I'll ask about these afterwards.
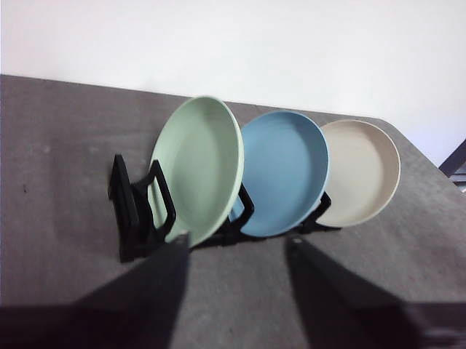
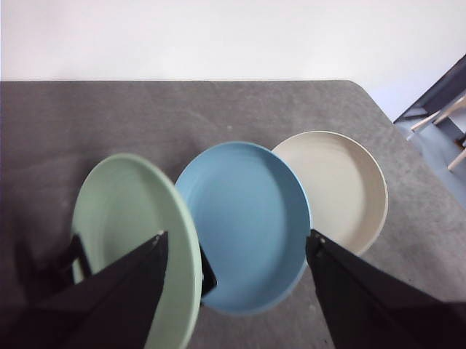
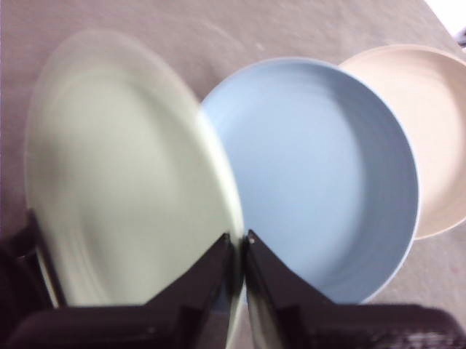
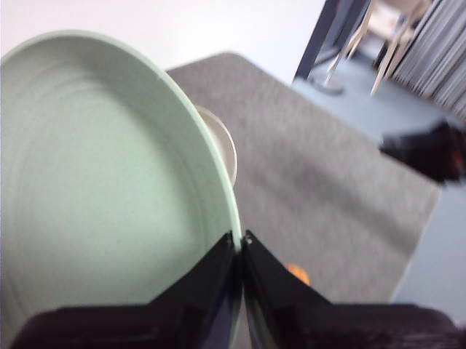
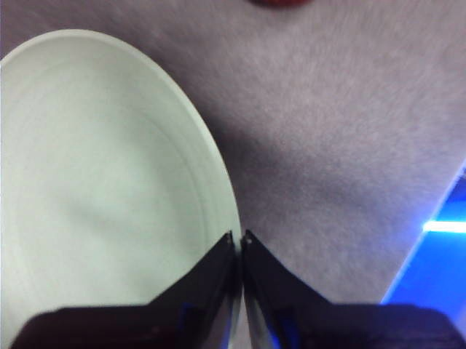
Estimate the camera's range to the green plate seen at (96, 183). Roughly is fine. 193 mm
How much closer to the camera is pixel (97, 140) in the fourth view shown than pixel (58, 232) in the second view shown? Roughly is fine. 245 mm
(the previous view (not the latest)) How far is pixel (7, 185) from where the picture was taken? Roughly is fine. 179 mm
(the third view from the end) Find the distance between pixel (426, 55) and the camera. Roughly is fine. 325 mm
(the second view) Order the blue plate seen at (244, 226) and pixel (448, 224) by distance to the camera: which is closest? the blue plate seen at (244, 226)
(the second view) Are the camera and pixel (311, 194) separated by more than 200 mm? yep
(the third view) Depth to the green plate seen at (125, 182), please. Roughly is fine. 166 mm
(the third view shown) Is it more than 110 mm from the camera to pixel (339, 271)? yep
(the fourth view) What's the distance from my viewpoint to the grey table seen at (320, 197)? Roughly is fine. 753 mm
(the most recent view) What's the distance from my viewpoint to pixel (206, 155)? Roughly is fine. 143 mm
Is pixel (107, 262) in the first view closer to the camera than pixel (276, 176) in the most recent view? nope
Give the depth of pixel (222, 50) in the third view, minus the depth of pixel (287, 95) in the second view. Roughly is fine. -366 mm
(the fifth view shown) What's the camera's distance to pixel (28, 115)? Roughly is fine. 183 mm
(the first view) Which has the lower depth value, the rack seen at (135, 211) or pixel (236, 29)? the rack seen at (135, 211)
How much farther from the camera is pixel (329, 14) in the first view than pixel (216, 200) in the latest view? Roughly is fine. 603 mm
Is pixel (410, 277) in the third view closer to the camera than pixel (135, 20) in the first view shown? yep
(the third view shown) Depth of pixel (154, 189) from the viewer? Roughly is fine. 159 mm
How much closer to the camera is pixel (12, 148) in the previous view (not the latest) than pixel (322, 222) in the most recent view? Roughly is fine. 38 mm
